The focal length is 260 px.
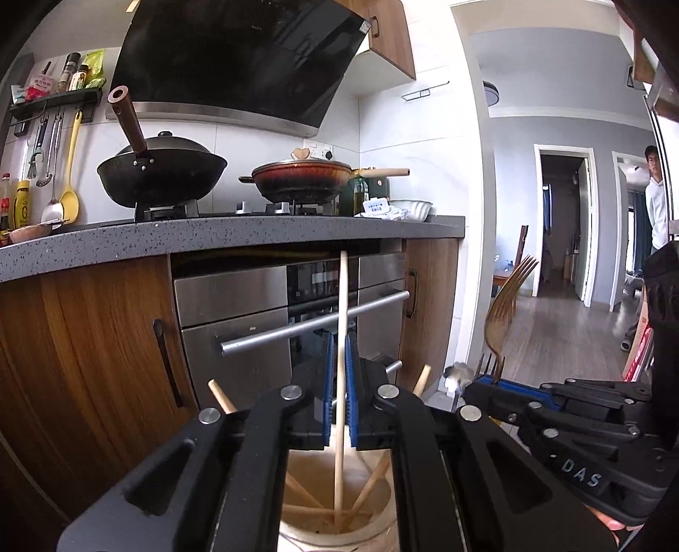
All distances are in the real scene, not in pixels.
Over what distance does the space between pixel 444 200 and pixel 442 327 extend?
537 millimetres

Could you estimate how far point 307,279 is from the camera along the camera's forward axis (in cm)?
49.2

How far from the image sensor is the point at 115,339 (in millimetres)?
260

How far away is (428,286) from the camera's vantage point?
84.4cm

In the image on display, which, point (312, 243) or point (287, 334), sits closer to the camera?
point (287, 334)

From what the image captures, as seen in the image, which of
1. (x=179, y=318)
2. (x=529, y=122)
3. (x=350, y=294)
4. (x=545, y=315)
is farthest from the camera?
(x=529, y=122)

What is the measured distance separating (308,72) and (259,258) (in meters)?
0.84

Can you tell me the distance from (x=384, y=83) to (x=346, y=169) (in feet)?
2.46

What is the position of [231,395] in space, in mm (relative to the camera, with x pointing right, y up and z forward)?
(-185, -207, 403)

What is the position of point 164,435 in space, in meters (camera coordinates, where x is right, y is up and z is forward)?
(-0.292, -0.267, 0.311)

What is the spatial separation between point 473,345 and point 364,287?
776mm

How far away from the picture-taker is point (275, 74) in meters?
0.73

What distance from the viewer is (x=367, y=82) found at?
104.3cm

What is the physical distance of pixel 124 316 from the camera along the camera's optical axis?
0.27m

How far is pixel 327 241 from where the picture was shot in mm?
546

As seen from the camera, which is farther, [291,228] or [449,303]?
[449,303]

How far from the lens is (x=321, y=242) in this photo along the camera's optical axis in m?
0.54
